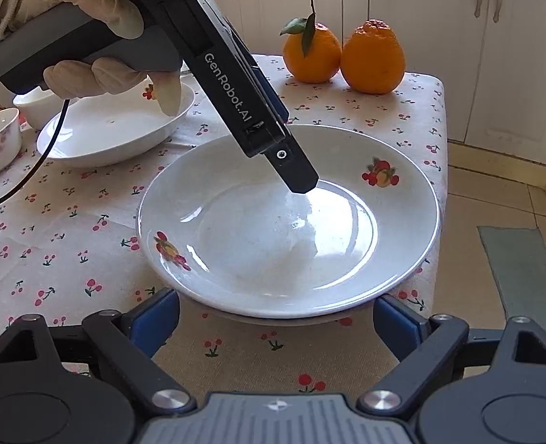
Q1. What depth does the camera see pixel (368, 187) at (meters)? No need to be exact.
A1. From the viewpoint of this photo, pixel (368, 187) is 0.25 m away.

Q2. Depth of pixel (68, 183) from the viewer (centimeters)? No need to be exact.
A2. The distance between the lens and pixel (68, 183) is 31 cm.

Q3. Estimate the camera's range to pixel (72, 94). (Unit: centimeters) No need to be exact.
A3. In camera coordinates, pixel (72, 94) has a depth of 18 cm.

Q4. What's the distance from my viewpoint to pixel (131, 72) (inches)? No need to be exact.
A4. The distance from the camera to pixel (131, 72) is 7 in.

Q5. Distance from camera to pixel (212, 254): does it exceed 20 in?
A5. No.

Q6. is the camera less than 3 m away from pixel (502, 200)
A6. Yes.

